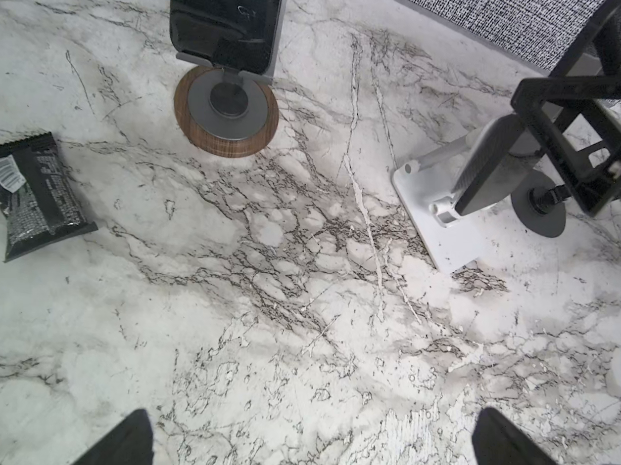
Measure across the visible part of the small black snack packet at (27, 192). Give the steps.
Physical size: about 7.5 cm
Edges: (6, 143), (50, 243)
Size in the image = sqrt((50 - 6)^2 + (243 - 143)^2) = 109 px
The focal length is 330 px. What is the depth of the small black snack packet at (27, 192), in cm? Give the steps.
Distance from the camera = focal length * physical size / size in the image = 330 * 7.5 / 109 = 22.7 cm
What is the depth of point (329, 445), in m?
0.26
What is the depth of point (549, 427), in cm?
31.6
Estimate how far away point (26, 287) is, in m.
0.23
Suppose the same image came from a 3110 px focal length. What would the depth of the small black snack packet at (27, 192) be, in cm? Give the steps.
Distance from the camera = focal length * physical size / size in the image = 3110 * 7.5 / 109 = 214.0 cm
